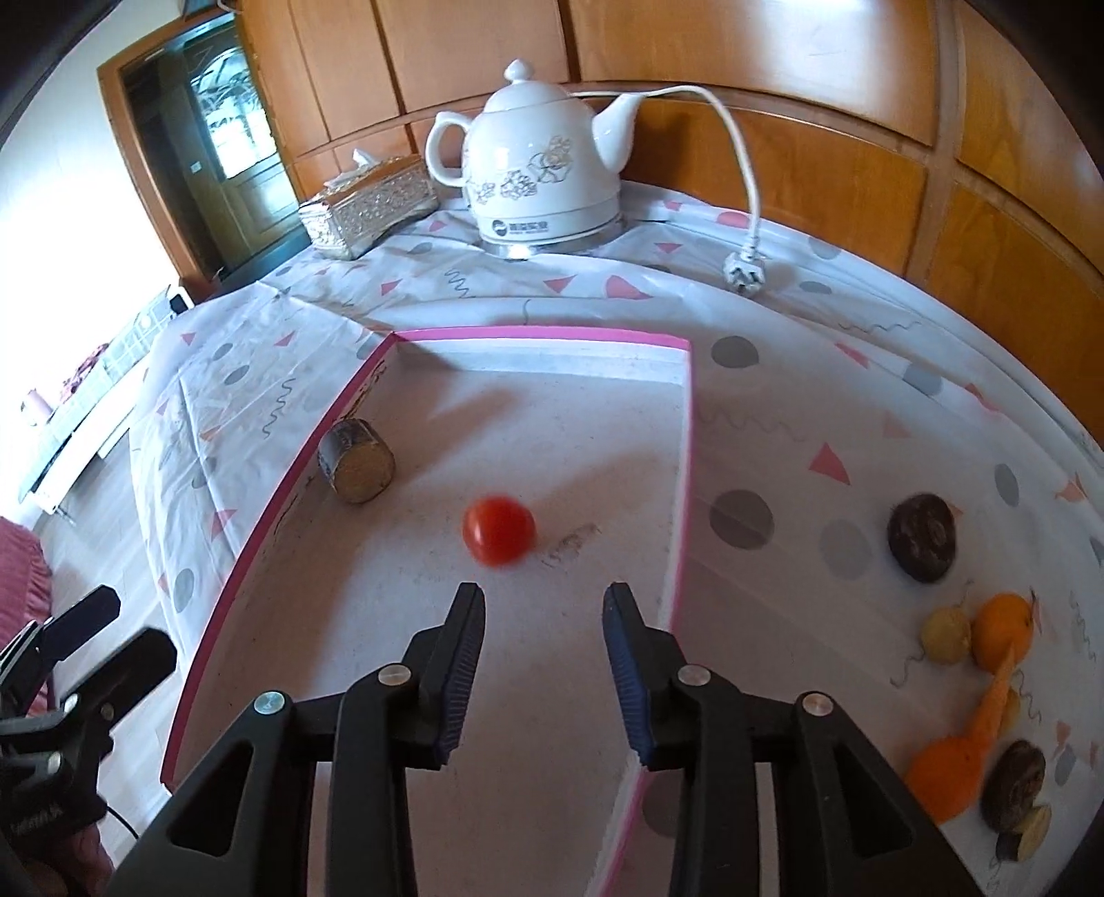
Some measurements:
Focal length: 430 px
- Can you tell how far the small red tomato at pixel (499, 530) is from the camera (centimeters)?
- 15.8 cm
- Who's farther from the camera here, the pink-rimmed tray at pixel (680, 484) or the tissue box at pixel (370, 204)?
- The tissue box
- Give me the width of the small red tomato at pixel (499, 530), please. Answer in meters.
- 0.029 m
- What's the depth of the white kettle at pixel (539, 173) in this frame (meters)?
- 0.283 m
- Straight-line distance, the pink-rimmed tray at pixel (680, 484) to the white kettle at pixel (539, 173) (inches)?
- 11.4 in
